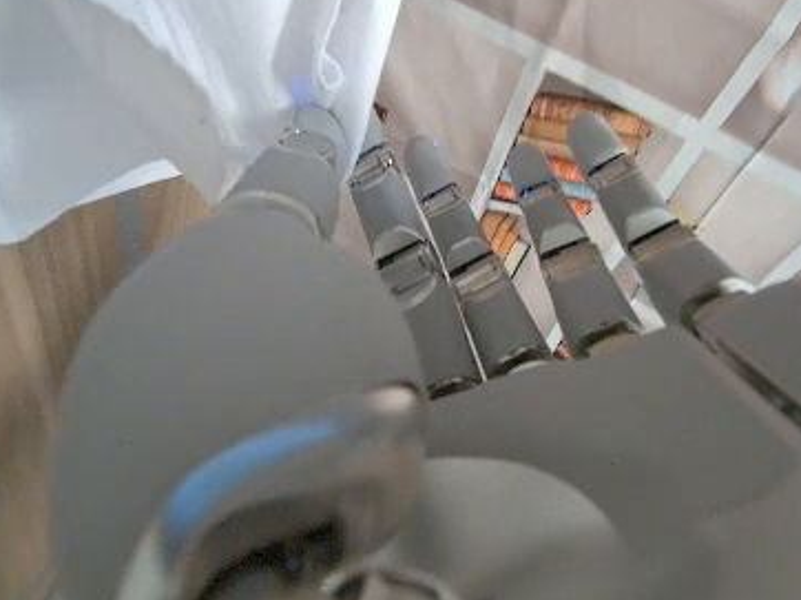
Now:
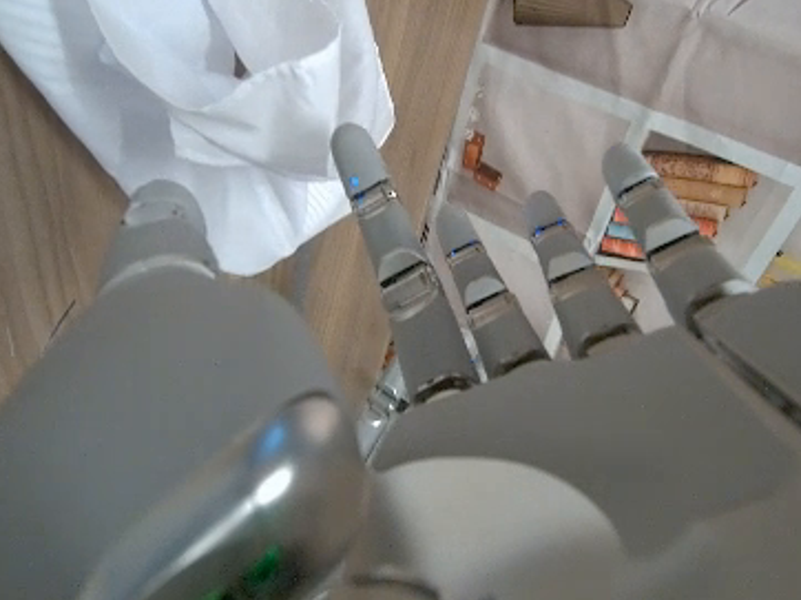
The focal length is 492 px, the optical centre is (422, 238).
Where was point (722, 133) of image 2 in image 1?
[620, 78]
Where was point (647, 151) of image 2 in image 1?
[542, 93]
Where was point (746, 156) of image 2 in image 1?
[643, 104]
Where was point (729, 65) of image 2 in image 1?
[632, 0]
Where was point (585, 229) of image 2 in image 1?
[479, 173]
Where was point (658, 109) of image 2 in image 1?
[555, 47]
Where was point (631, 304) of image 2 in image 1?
[524, 248]
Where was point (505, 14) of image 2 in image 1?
out of view
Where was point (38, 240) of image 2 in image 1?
out of view
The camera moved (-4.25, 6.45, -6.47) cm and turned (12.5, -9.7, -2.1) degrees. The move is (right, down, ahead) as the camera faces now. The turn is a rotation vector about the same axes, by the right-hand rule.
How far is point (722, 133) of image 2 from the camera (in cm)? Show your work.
Same point in image 1: (620, 78)
Lens distortion: small, but non-square pixels can throw off triangulation
Depth ≈ 47.4 cm
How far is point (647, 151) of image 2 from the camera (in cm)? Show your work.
Same point in image 1: (542, 93)
Lens distortion: small, but non-square pixels can throw off triangulation
Depth ≈ 51.4 cm
